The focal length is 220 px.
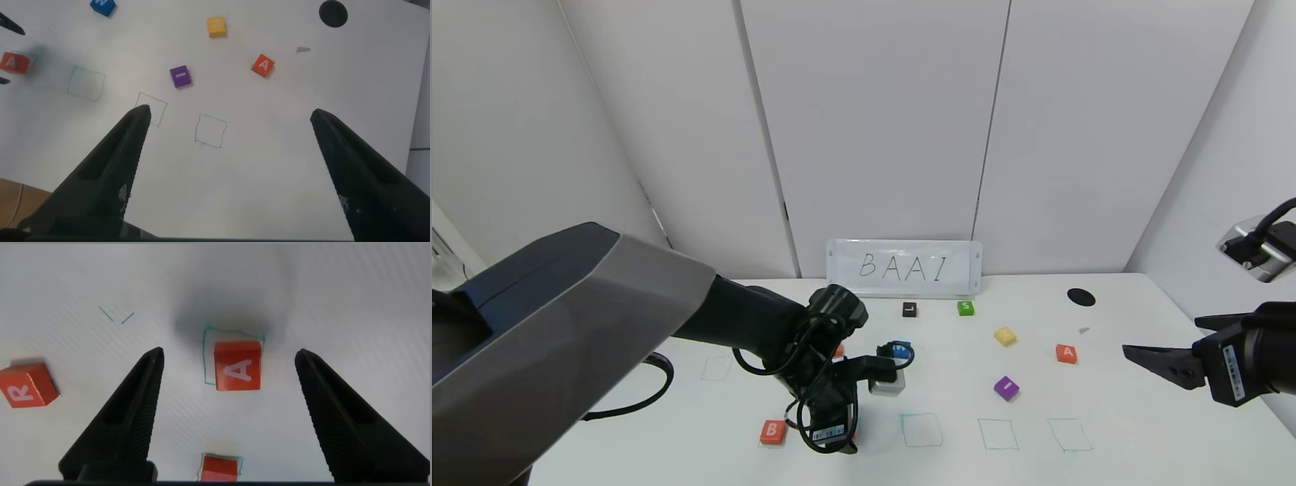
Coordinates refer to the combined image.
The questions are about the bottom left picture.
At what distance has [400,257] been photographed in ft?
0.388

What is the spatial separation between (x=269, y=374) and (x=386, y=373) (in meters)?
0.078

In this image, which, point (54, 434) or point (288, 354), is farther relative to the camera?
point (54, 434)

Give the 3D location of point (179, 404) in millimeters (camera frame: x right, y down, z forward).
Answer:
(-24, 31, 170)

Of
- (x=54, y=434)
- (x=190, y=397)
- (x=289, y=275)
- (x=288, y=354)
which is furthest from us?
(x=54, y=434)

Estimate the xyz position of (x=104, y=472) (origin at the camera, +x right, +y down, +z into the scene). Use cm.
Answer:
(-3.0, 3.0, 6.0)

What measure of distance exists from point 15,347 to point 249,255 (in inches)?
7.00

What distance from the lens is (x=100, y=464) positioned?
0.204 ft

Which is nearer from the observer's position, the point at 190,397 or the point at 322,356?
the point at 322,356

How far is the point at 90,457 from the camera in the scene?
0.064 m

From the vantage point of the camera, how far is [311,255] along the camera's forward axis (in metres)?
0.121

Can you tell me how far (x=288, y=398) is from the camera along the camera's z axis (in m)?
0.160

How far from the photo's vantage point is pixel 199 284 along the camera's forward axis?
0.132 metres

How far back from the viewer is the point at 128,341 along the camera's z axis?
0.151 metres

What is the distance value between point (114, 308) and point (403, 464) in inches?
6.20

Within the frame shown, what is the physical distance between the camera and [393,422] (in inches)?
6.34

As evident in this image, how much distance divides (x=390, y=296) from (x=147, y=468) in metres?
0.156

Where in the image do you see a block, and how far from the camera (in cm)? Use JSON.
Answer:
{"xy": [238, 365], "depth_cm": 13.6}
